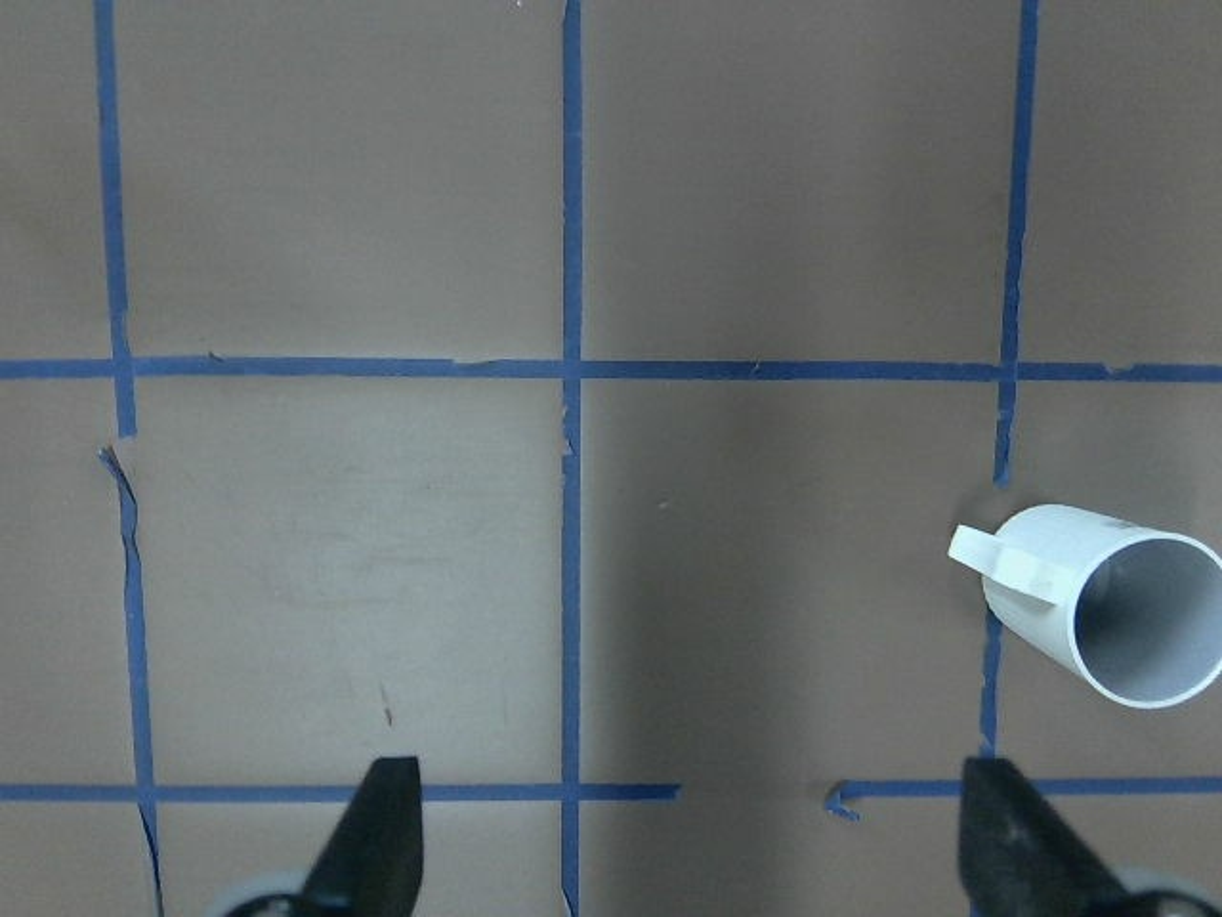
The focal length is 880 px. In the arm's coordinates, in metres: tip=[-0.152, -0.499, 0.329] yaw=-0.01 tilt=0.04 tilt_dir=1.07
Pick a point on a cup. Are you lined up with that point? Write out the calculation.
Cup: at (1114, 597)
Going straight down, the gripper lands at: (626, 526)
Error right in the picture ≈ 0.269 m
Error up in the picture ≈ -0.042 m
Picture right, in the arm's axes = (cos(yaw), sin(yaw)) = (cos(-0.01), sin(-0.01)) = (1.000, -0.010)
Picture up, in the arm's axes = (-sin(yaw), cos(yaw)) = (0.010, 1.000)
Move = error right · picture right + error up · picture up = 0.269 · (1.000, -0.010) + (-0.042) · (0.010, 1.000) = (0.269, -0.045) m
Goal = tip + move = (-0.152, -0.499) + (0.269, -0.045) = (0.117, -0.544) m
Length of the move = √(0.269² + (-0.045)²) = 0.273 m
Lined up (within 0.02 m)? 0.273 ≥ 0.02, so no
